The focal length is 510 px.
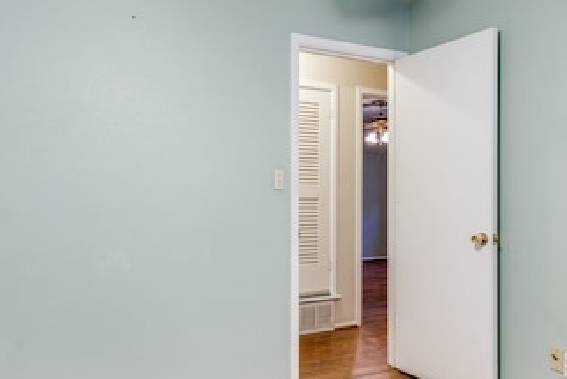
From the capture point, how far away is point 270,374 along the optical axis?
2826 mm

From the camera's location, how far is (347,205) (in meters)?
4.31

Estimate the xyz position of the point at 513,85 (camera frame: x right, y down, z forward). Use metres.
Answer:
(1.18, -0.53, 2.64)

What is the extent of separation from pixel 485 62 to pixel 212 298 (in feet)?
6.20

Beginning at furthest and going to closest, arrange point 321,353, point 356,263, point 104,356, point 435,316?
1. point 356,263
2. point 321,353
3. point 435,316
4. point 104,356

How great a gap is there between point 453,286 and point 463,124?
2.94 ft

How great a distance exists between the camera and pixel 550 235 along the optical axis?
246 centimetres

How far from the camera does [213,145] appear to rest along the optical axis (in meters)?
2.68

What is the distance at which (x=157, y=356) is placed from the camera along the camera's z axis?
252 cm

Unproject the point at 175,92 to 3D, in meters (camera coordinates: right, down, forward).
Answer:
(-0.55, -0.49, 2.58)

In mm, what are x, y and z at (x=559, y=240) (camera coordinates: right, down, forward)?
(1295, 242, 2416)

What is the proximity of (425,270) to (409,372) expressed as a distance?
2.22ft

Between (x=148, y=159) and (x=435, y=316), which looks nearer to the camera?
(x=148, y=159)

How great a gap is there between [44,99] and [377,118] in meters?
6.97

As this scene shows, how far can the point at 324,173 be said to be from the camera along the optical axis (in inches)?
165

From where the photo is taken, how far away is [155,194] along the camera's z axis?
2530 mm

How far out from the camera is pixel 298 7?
293 cm

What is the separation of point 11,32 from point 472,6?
237cm

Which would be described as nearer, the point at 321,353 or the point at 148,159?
the point at 148,159

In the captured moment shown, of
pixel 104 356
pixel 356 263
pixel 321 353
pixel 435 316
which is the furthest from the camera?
pixel 356 263

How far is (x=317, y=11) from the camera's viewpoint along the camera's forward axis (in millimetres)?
2987

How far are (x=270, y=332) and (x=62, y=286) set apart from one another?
3.71 feet

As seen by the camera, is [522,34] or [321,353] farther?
[321,353]
